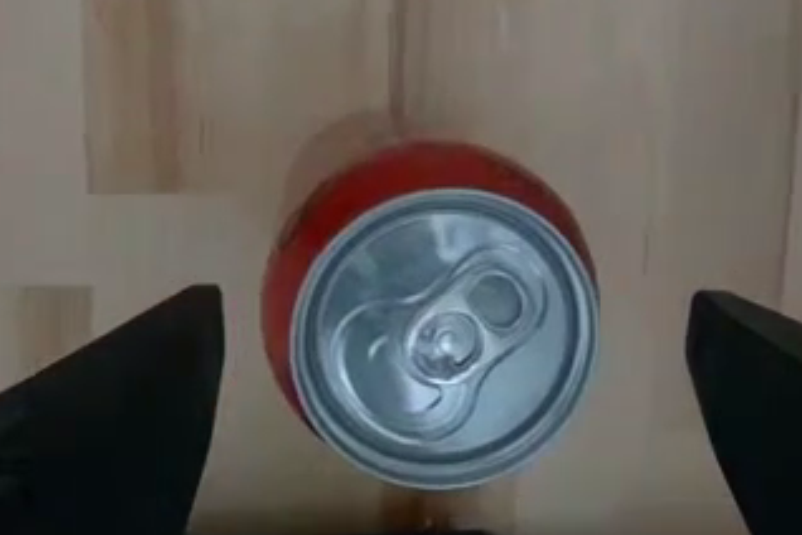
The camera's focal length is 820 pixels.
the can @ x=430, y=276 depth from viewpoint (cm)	13.9
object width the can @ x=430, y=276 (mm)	60
